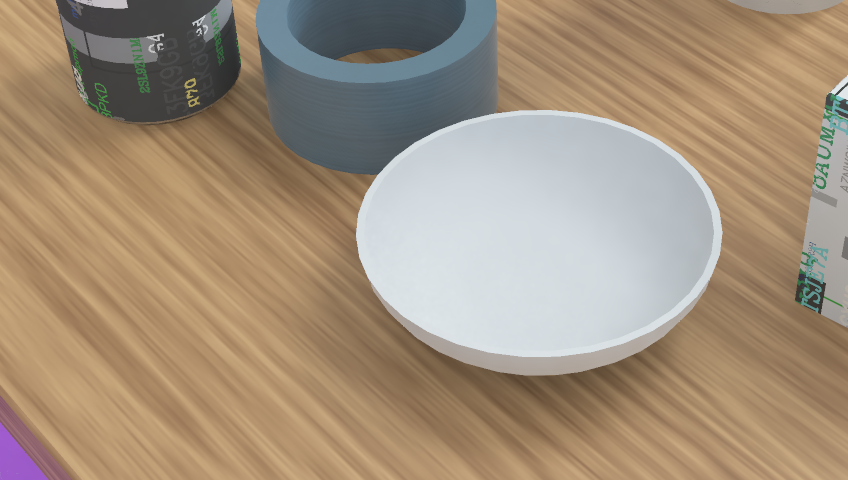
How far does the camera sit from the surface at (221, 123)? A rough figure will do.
70 cm
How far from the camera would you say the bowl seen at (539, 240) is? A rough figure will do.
63 cm
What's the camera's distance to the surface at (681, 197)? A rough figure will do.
62 cm
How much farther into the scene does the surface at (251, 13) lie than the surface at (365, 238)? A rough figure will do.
17 cm
